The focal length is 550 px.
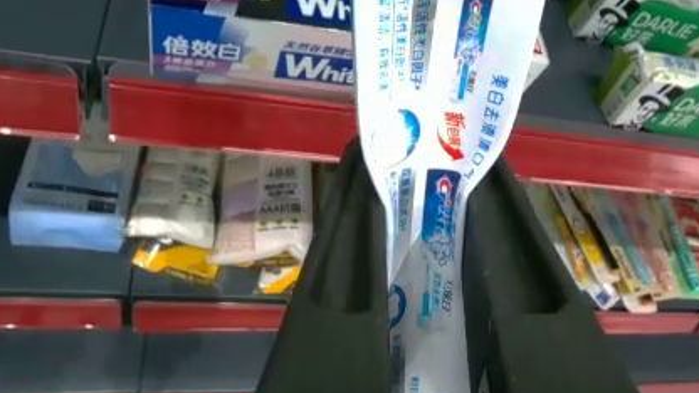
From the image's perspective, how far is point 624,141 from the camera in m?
0.404

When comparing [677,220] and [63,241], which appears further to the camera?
[677,220]

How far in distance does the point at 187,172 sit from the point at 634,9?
53.8 cm

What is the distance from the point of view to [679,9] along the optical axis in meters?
0.434

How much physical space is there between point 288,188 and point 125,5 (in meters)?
0.385

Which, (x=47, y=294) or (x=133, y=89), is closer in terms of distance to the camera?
(x=133, y=89)

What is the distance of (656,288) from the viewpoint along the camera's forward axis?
2.816 feet

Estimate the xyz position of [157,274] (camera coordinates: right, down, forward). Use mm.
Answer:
(-235, 95, 690)

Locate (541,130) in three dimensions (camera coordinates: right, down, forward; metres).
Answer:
(0.136, -0.047, 0.386)

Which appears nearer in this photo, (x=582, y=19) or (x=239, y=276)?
(x=582, y=19)

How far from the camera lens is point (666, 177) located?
0.434 m

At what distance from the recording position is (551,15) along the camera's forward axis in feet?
1.516

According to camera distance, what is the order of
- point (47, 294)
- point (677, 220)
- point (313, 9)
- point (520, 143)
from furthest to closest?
1. point (677, 220)
2. point (47, 294)
3. point (520, 143)
4. point (313, 9)

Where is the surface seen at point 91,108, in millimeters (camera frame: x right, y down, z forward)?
(-150, -51, 323)

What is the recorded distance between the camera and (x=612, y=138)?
0.402 meters

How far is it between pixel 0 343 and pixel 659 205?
3.764 feet

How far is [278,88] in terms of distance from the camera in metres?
0.329

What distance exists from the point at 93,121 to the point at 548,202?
72.1 centimetres

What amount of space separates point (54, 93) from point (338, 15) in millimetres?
163

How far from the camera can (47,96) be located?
310 mm

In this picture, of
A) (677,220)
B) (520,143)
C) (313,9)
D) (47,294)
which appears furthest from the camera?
(677,220)

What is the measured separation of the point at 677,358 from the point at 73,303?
51.40 inches

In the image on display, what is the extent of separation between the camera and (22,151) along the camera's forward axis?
720 mm
